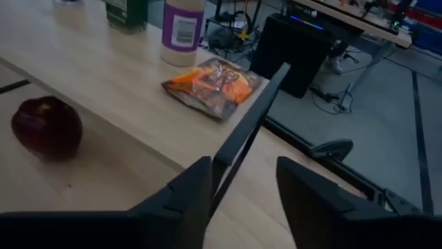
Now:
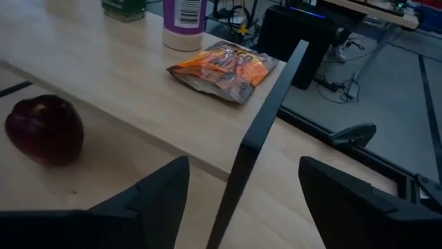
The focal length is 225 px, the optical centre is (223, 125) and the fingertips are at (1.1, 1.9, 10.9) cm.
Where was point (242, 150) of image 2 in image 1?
[215, 163]
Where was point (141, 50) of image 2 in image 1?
[140, 63]
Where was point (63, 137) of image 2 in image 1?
[63, 136]
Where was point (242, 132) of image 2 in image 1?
[219, 146]
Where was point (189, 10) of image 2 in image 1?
[185, 32]
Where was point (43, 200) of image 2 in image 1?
[41, 192]
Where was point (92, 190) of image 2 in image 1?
[87, 185]
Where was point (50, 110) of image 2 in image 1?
[53, 110]
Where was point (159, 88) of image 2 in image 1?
[153, 101]
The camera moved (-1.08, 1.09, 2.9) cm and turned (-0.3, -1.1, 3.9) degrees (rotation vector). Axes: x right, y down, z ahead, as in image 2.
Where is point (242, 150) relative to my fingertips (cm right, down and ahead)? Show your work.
In image 1: (215, 163)
Lens distortion: small
With the camera's turn undone = (215, 163) rotated by (0.3, 1.1, -3.9) degrees = (222, 162)
Parallax in x = 222 - 242 = -20 px
Pixels from centre = 222 - 223 = -1 px
Depth = (focal length · move right - pixels from centre · move ahead) / parallax = (225 · (-1.08) - (-1) · 2.9) / (-20) = (-243 - (-2.9)) / (-20) = -240.1 / (-20) = 12.0 cm
Right of the camera = (x - centre x) · depth / focal length = (242 - 223) · 12.0 / 225 = 1.0 cm
Down from the camera = (y - centre y) · depth / focal length = (150 - 125) · 12.0 / 225 = 1.3 cm
Offset = (right, down, depth) - fingertips = (1.0, 1.3, 12.0) - (1.1, 1.9, 10.9) = (-0.1, -0.6, 1.1) cm
If I closed now, would that point be between the fingertips? maybe
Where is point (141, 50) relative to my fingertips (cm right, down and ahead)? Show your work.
In image 1: (140, 63)
Lens distortion: small
With the camera's turn undone = (140, 63) rotated by (0.3, 1.1, -3.9) degrees = (141, 68)
Parallax in y = 68 - 50 = 18 px
Pixels from centre = 68 - 125 = -57 px
Depth = (focal length · move down - pixels from centre · move ahead) / parallax = (225 · 1.09 - (-57) · 2.9) / 18 = (245.25 - (-165.3)) / 18 = 410.55 / 18 = 22.8 cm
Right of the camera = (x - centre x) · depth / focal length = (141 - 223) · 22.8 / 225 = -8.3 cm
Down from the camera = (y - centre y) · depth / focal length = (50 - 125) · 22.8 / 225 = -7.6 cm
Offset = (right, down, depth) - fingertips = (-8.3, -7.6, 22.8) - (1.1, 1.9, 10.9) = (-9.4, -9.5, 11.9) cm
If I closed now, would that point be between the fingertips? no
